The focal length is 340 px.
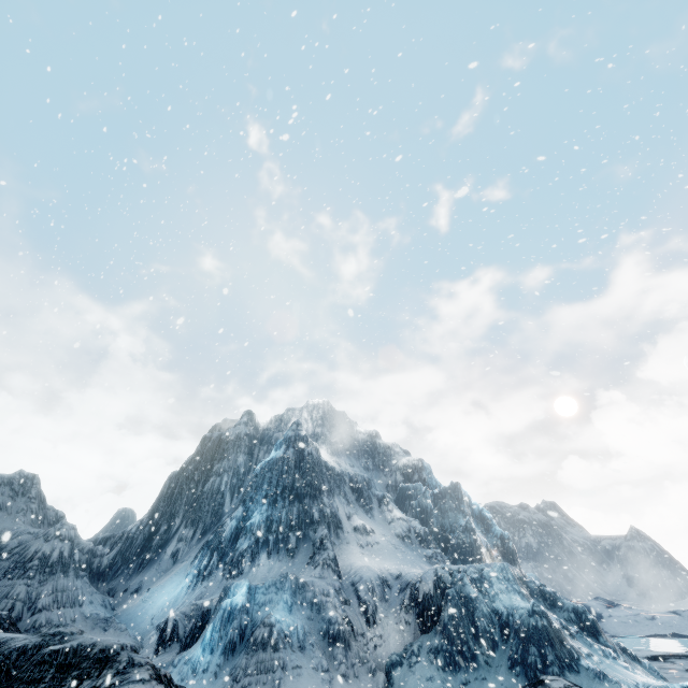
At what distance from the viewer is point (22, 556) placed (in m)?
21.3

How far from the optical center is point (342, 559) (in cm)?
2577

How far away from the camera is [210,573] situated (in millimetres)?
25703

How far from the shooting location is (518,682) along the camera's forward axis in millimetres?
14492

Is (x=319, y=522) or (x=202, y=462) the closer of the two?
(x=319, y=522)

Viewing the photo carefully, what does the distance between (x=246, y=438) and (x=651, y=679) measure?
131 ft

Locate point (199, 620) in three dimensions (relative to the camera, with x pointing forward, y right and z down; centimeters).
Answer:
(1806, -759, 1453)

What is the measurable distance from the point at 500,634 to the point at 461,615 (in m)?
1.83

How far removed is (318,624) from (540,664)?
9822mm

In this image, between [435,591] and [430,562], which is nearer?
[435,591]

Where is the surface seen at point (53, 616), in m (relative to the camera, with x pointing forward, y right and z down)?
(20.05, -16.95, 15.88)

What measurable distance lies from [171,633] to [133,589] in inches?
568

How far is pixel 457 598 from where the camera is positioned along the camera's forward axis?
18.3 meters

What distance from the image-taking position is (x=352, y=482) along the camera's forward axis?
3834 centimetres

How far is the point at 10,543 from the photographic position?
898 inches

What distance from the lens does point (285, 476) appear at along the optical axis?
31.9m

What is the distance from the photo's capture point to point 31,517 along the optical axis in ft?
86.7

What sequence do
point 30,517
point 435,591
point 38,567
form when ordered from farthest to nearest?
point 30,517 > point 38,567 > point 435,591

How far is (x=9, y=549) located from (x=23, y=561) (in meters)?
2.53

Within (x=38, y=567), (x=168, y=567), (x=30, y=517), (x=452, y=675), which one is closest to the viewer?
(x=452, y=675)

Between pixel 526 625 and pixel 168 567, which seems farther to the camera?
pixel 168 567

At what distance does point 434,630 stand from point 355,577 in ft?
19.3

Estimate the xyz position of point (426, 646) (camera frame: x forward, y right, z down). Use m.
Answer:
(17.06, 4.08, 15.01)
